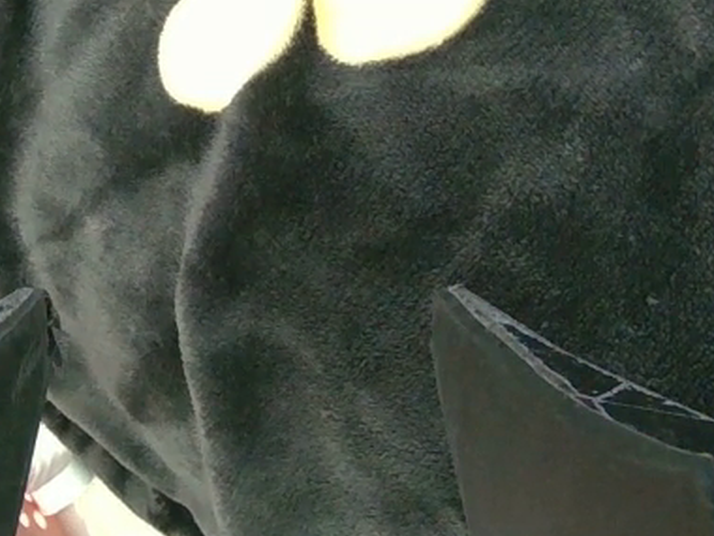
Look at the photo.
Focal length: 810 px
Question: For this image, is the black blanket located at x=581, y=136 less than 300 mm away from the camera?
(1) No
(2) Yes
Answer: (2) Yes

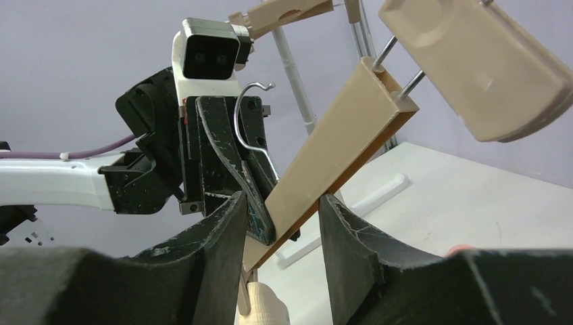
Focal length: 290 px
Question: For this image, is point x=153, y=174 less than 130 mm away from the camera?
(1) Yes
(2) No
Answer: (2) No

